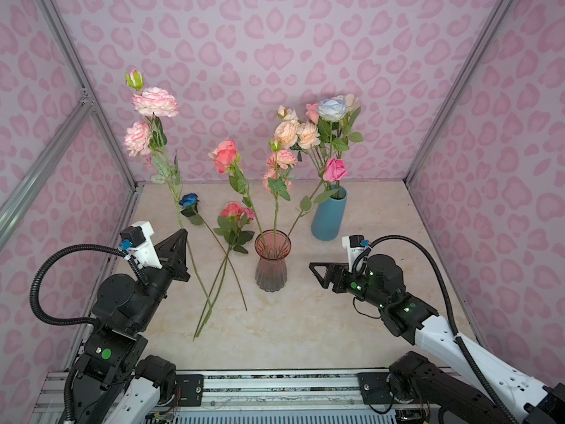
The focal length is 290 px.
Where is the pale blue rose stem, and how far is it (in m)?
(332, 110), 0.731 m
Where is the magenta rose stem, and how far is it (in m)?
(334, 170), 0.649 m
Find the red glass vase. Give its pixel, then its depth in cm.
(273, 246), 82.8 cm
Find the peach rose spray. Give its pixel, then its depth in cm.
(291, 131), 73.3 cm
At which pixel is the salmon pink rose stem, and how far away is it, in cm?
(225, 156), 70.0 cm
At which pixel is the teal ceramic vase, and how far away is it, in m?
(328, 218), 1.007 m
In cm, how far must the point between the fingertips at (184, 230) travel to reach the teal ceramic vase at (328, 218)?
55.5
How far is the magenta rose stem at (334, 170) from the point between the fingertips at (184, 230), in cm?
35.8
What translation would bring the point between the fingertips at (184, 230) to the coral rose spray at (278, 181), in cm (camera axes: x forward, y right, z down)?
6.8, 21.0, -11.2
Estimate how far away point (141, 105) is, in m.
0.493
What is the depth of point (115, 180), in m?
1.157
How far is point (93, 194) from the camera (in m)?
1.011
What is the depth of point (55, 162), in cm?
76.8
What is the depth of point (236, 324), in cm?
86.2
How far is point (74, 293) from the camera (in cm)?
89.6
